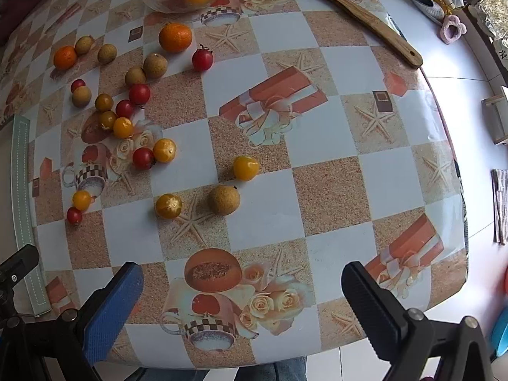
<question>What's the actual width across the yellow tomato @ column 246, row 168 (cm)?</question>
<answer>Just about 2.1 centimetres.</answer>
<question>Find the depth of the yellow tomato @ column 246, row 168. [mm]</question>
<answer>That's 192 millimetres.</answer>
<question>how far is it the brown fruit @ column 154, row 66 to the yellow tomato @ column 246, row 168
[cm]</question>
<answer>Roughly 14.3 centimetres.</answer>
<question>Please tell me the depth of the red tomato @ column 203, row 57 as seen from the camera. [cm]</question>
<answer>Depth: 20.1 centimetres.</answer>
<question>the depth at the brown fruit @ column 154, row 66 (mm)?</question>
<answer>202 millimetres, roughly.</answer>
